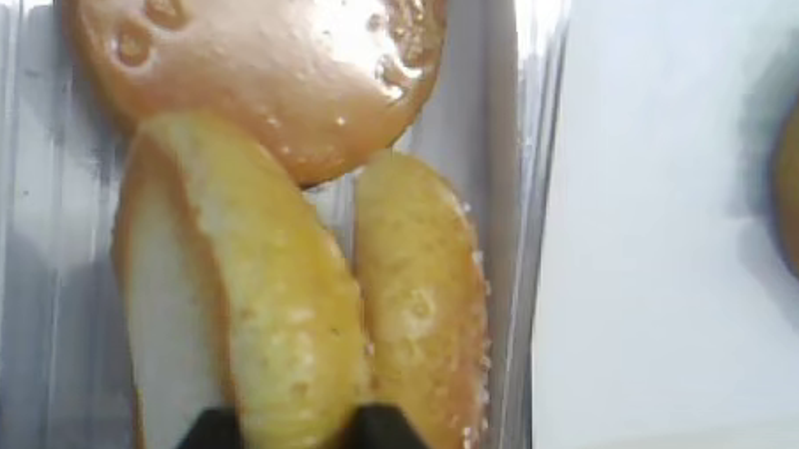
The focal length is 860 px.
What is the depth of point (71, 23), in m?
0.189
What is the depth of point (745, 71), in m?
0.283
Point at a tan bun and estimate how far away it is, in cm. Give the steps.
Location: (297, 29)
Edges: (76, 52), (441, 52)
Span in the image = 441 - 76 = 365 px
Real span: about 8.8 cm
Depth = focal length * real span / span in the image = 860 * 8.8 / 365 = 20.7 cm
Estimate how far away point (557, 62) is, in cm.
25.6
